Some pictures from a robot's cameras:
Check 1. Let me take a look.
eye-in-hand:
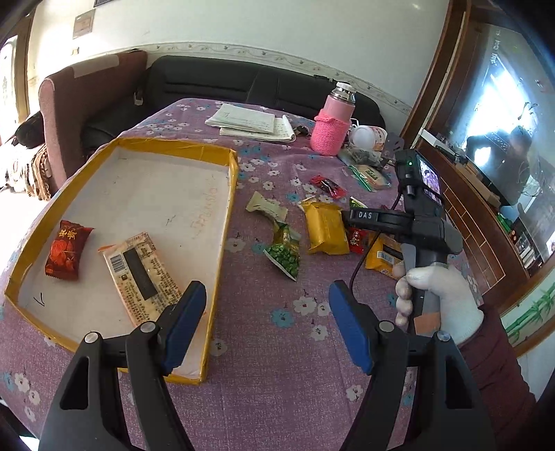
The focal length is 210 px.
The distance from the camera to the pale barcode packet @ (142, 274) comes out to 172 mm.
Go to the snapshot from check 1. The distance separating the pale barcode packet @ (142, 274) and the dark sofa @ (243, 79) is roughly 1457 mm.
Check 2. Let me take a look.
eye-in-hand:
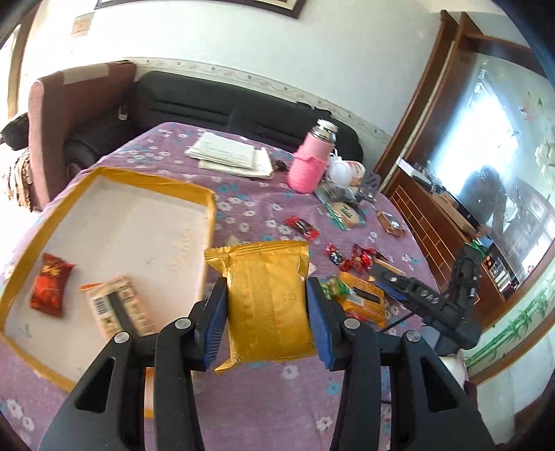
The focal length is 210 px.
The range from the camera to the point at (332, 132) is 435 mm.
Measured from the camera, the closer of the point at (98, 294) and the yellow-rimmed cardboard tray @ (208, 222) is the point at (98, 294).
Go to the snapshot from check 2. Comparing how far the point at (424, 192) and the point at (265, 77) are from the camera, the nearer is the point at (424, 192).
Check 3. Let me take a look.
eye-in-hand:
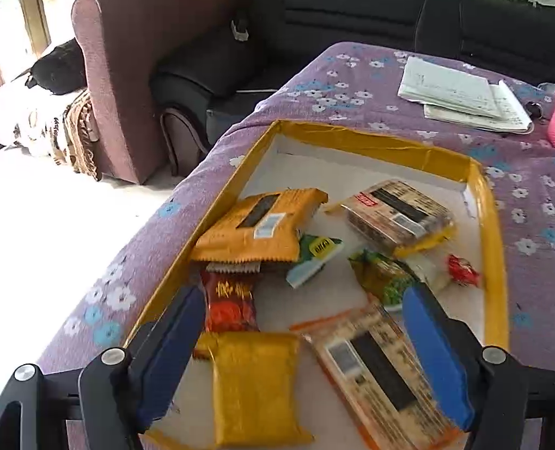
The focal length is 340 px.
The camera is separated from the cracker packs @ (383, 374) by 186 mm.
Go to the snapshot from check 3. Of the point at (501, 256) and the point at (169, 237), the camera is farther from the point at (169, 237).
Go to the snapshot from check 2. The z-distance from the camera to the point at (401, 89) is 1339 mm.
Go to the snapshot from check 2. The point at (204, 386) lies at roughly 160 mm from the camera.
